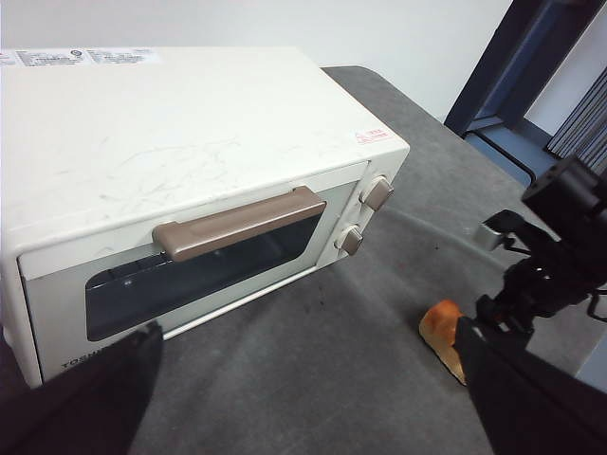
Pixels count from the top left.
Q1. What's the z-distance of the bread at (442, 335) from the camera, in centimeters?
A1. Looks like 51.5 centimeters.

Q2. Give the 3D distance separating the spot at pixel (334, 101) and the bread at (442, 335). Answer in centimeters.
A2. My estimate is 29.9 centimeters.

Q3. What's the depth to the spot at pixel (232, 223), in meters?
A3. Roughly 0.300 meters from the viewpoint.

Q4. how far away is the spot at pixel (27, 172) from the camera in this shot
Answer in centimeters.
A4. About 25.8 centimeters from the camera.

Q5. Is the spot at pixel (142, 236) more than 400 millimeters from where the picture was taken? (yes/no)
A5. No.

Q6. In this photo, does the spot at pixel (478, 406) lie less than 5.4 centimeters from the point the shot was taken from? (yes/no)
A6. No.

